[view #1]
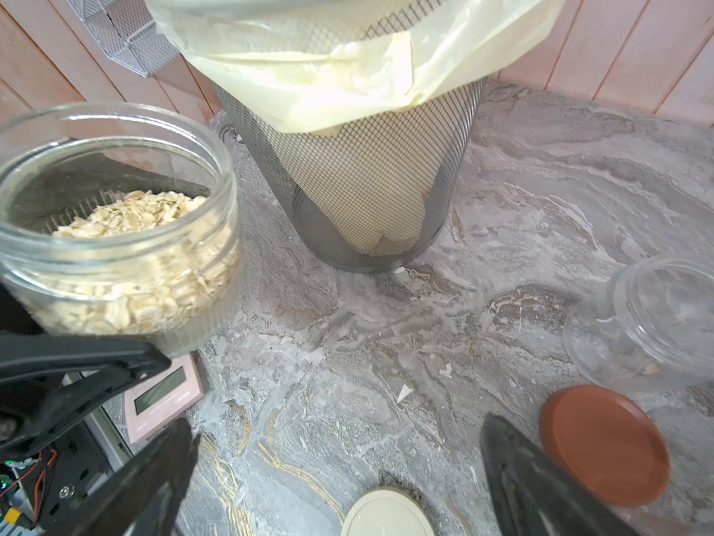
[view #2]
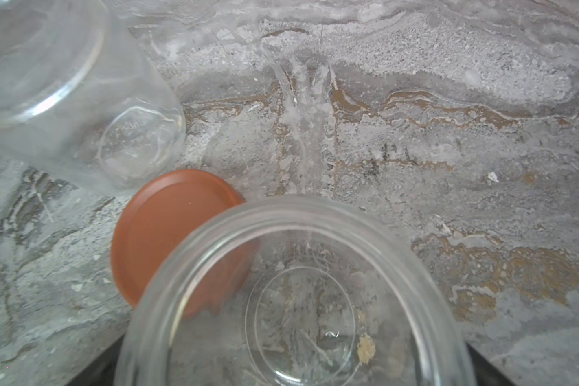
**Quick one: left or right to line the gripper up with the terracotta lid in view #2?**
Left

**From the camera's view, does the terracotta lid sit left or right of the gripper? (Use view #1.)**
Right

